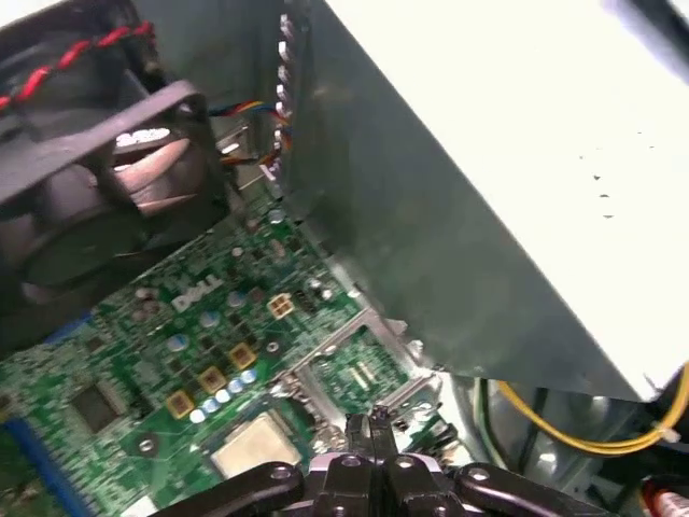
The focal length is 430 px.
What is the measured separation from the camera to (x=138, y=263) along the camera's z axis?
171mm

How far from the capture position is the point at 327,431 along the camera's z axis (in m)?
0.218

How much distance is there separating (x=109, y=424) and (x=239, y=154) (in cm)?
14.5

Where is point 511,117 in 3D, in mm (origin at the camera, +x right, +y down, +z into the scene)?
(42, -37, 107)

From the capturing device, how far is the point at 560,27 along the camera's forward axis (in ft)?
0.378

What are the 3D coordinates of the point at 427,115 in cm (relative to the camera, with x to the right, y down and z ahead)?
(2.0, -3.6, 10.4)

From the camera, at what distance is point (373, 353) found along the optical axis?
0.767 feet

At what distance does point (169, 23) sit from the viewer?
0.387 ft

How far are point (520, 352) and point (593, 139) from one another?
0.218 feet

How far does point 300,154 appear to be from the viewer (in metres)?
0.188

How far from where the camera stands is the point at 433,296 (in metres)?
0.166

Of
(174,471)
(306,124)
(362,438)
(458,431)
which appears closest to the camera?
(362,438)

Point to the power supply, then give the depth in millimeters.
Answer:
(517, 129), 107 millimeters

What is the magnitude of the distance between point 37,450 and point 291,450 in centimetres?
11.5

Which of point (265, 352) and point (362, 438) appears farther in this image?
point (265, 352)

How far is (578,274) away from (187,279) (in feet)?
0.604

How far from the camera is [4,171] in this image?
0.082 metres

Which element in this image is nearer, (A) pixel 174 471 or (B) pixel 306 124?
(B) pixel 306 124
